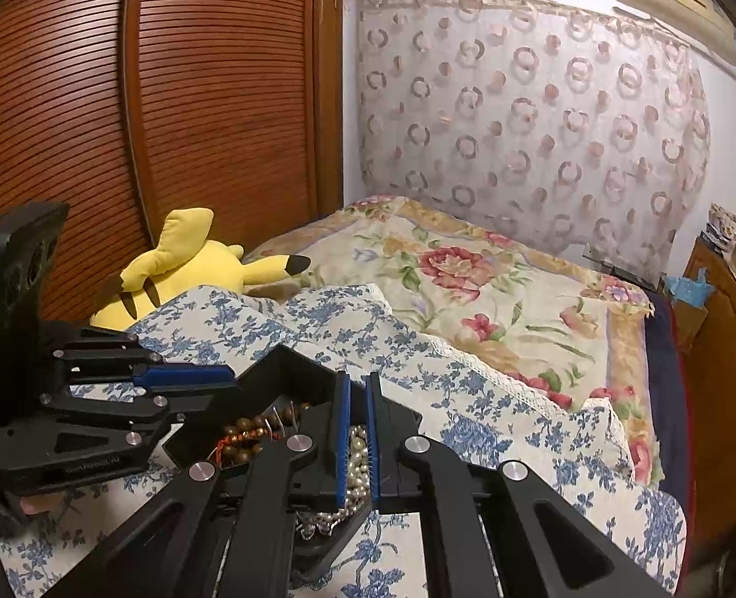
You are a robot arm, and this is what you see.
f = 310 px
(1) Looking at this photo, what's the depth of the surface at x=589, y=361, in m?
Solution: 0.66 m
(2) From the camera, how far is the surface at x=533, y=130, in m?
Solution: 1.43 m
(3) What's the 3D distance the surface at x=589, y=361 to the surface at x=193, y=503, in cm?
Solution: 88 cm
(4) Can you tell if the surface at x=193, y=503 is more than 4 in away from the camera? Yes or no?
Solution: no
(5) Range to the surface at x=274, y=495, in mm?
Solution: 59 mm
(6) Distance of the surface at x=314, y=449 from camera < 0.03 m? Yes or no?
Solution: no
